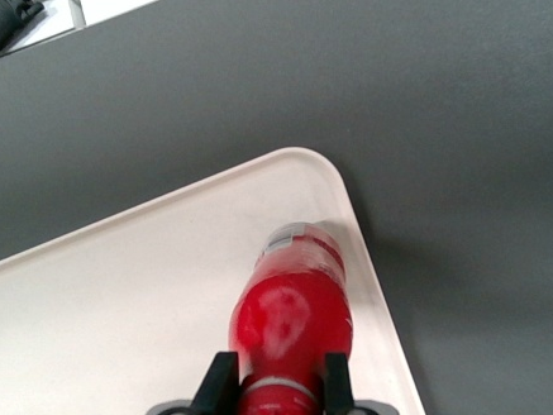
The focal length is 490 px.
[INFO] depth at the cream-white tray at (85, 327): 14 inches
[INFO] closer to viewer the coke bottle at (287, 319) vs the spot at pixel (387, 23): the coke bottle at (287, 319)
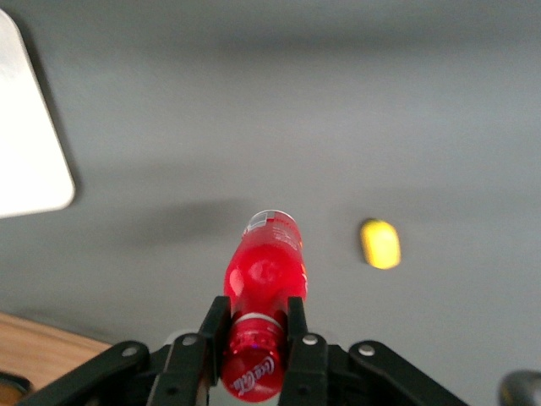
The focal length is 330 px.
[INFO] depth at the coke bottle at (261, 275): 7 inches
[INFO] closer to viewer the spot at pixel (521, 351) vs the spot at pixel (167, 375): the spot at pixel (167, 375)
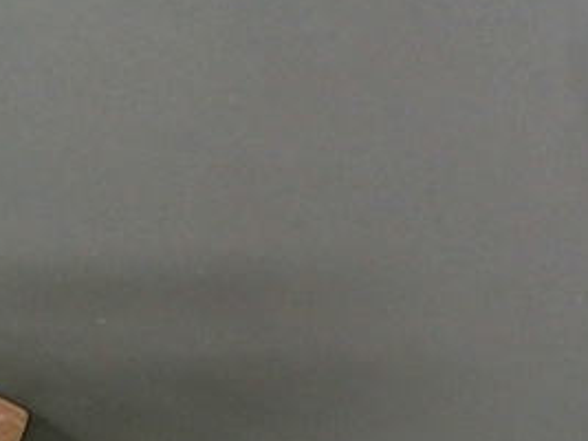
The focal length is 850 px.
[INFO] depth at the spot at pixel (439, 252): 20 inches
